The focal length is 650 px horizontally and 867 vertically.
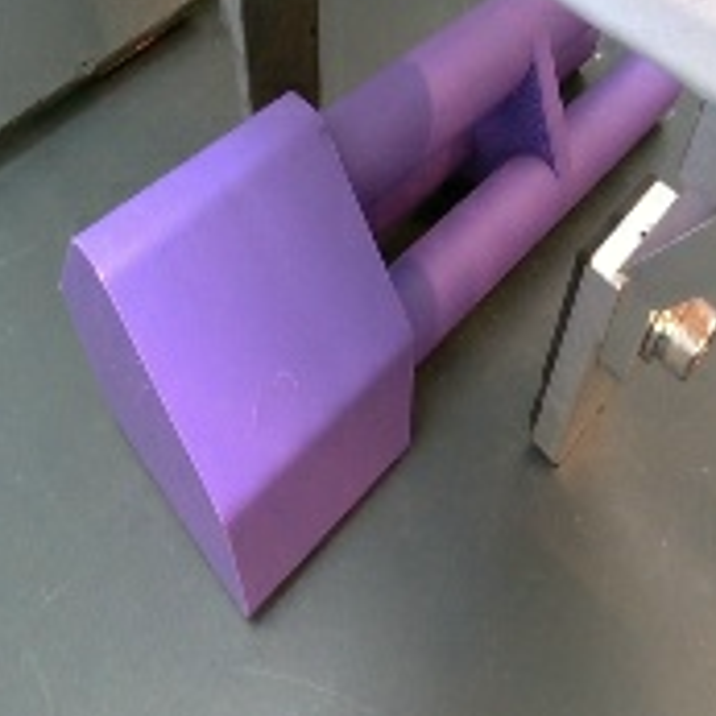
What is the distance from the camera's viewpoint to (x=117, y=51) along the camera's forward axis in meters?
0.198

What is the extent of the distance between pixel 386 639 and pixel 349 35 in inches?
5.92

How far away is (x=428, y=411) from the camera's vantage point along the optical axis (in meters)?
0.136

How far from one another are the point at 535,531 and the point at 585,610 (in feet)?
0.046

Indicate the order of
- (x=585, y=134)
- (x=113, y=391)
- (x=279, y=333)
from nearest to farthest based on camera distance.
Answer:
1. (x=279, y=333)
2. (x=113, y=391)
3. (x=585, y=134)

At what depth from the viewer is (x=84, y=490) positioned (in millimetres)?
132

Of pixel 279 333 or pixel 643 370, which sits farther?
pixel 643 370

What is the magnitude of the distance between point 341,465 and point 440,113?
5.3 centimetres

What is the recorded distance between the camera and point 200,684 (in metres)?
0.111

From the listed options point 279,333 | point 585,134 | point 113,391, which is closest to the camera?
point 279,333

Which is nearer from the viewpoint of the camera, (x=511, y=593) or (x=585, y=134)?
(x=511, y=593)

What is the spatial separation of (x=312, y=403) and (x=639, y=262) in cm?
5.6

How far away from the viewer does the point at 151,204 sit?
0.312 feet

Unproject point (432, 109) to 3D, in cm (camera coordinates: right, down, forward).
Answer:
(1.4, -3.5, 12.3)

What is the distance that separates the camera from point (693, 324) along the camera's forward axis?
0.370ft

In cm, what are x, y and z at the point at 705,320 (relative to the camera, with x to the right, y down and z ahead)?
(6.2, -0.5, 11.4)

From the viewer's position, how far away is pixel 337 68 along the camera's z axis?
0.201 metres

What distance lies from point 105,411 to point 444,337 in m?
0.076

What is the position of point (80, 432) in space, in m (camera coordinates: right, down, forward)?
(-0.060, 0.012, 0.139)

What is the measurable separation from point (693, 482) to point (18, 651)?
0.129m

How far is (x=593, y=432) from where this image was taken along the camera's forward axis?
0.131 metres

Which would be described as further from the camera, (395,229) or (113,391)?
(395,229)

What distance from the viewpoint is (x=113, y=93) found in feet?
0.662
